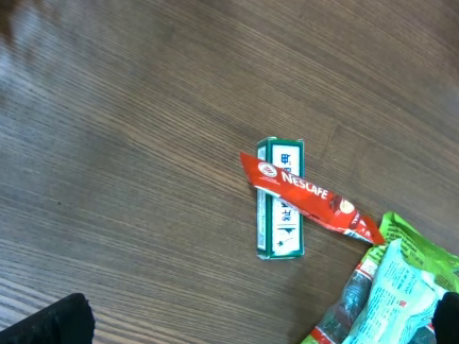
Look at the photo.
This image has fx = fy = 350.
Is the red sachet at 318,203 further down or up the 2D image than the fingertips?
up
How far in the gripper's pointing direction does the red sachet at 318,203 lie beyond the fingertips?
17.8 cm
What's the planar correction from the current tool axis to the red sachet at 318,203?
4.3 cm to the right, 6.2 cm down
